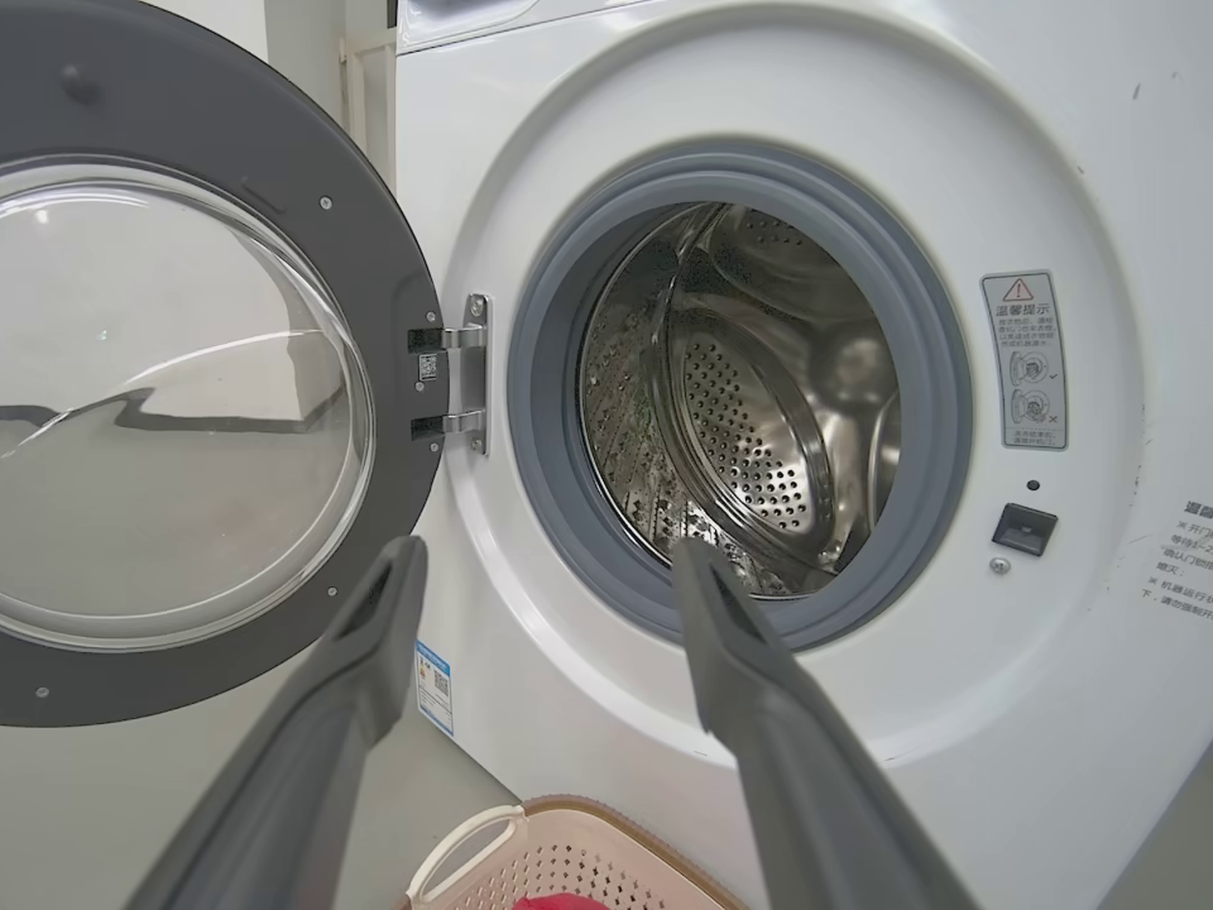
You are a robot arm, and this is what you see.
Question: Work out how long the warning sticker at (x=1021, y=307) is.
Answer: ~84 millimetres

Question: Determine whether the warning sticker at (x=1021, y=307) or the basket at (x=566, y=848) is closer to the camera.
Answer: The warning sticker

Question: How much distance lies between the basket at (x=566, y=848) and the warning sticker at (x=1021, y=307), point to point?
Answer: ~505 millimetres

